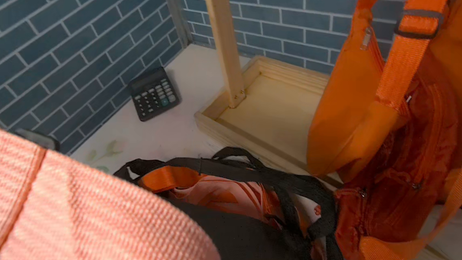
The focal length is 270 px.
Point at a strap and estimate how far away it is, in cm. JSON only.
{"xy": [420, 22], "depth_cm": 24.0}
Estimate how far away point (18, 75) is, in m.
0.645
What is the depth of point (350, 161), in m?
0.339
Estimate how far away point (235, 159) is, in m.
0.574
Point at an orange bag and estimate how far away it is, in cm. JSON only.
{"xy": [415, 127], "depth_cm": 38.1}
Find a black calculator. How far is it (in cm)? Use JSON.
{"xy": [154, 97], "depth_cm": 76.1}
